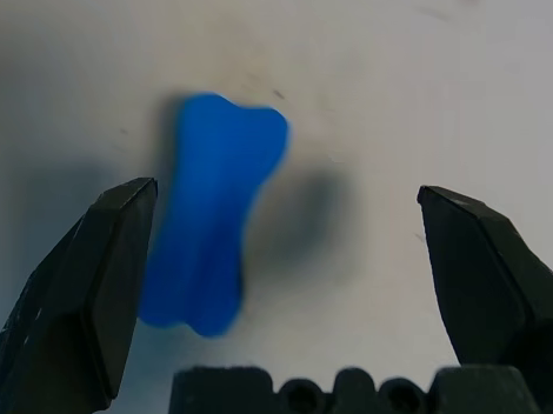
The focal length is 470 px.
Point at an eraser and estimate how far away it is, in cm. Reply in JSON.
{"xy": [206, 224], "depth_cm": 13.2}
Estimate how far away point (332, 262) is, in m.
0.135
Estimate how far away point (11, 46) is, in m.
0.148
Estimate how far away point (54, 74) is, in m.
0.146
